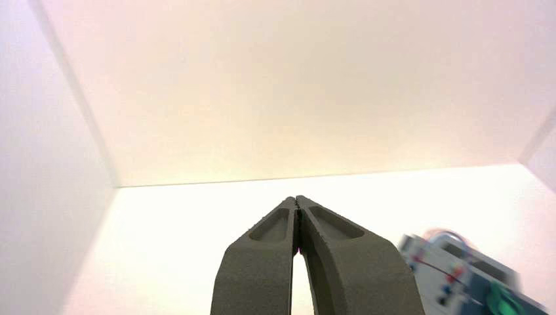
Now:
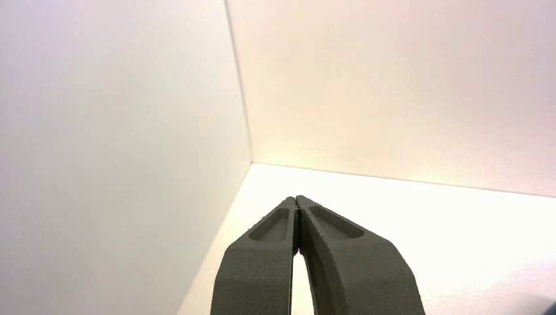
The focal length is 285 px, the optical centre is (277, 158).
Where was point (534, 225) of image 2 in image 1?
[376, 198]
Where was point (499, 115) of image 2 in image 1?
[335, 111]
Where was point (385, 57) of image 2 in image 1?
[231, 67]
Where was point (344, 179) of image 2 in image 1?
[219, 188]
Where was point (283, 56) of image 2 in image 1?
[127, 70]
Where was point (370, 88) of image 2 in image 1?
[224, 97]
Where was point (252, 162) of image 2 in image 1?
[119, 186]
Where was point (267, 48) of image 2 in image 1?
[106, 63]
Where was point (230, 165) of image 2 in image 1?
[84, 196]
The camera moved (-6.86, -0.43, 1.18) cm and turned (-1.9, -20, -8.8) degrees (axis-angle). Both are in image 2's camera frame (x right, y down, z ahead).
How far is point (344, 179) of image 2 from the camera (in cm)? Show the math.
In image 1: (219, 188)
Lens distortion: small
Corrected for the turn = (219, 188) rotated by (1.9, 20, 8.8) degrees = (316, 177)
Disparity in x = 316 - 344 = -28 px
Pixels from centre = 316 - 277 = 39 px
Depth = (focal length * move right - pixels from centre * move ahead) / disparity = (285 * (-6.86) - 39 * 1.18) / (-28) = (-1955.1 - 46.02) / (-28) = -2001.12 / (-28) = 71.5 cm
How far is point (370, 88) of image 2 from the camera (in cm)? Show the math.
In image 1: (224, 97)
Lens distortion: small
Corrected for the turn = (224, 97) rotated by (1.9, 20, 8.8) degrees = (335, 87)
Disparity in x = 335 - 370 = -35 px
Pixels from centre = 335 - 277 = 58 px
Depth = (focal length * move right - pixels from centre * move ahead) / disparity = (285 * (-6.86) - 58 * 1.18) / (-35) = (-1955.1 - 68.44) / (-35) = -2023.54 / (-35) = 57.8 cm
